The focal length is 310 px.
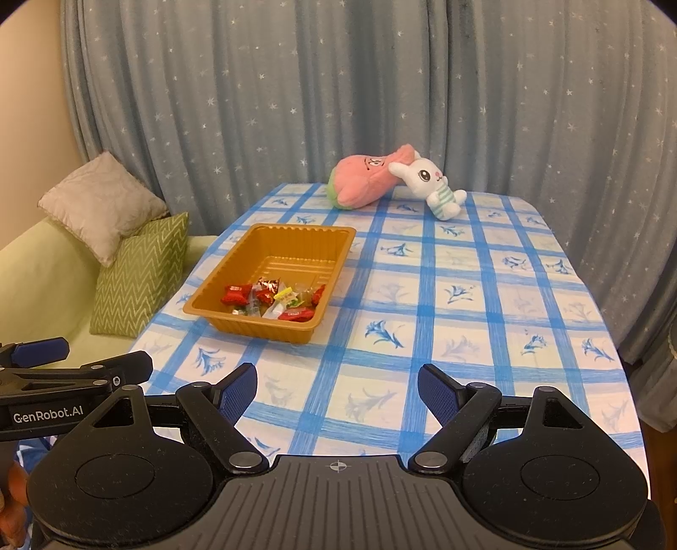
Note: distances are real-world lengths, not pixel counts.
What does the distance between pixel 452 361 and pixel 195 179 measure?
1221 millimetres

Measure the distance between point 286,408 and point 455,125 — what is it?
87.6cm

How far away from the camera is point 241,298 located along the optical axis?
479 mm

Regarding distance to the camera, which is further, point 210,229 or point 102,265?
point 210,229

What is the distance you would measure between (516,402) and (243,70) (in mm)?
1114

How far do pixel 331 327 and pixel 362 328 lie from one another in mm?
48

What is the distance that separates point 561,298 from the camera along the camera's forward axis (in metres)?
0.482

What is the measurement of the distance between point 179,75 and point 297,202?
72.7cm

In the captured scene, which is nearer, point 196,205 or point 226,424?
point 226,424

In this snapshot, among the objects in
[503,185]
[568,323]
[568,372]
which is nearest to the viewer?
[568,372]

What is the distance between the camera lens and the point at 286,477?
0.052 m

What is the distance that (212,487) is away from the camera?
0.154 ft

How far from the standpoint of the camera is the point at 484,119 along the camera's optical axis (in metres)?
0.722

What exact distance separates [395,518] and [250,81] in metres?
1.116

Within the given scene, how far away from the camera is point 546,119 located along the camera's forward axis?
703 millimetres

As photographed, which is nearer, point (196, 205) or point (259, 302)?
point (259, 302)

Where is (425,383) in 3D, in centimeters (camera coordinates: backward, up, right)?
(-12.2, -3.7, 3.6)

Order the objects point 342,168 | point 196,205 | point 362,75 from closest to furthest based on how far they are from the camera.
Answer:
point 342,168
point 362,75
point 196,205

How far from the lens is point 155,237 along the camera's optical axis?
0.965m

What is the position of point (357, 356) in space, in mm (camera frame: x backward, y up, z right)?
(-434, -88, 28)

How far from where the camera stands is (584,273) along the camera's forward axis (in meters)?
1.027

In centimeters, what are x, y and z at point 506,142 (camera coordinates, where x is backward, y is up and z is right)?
(-80.7, 46.9, 52.9)

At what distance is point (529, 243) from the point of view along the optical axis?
62.8 cm
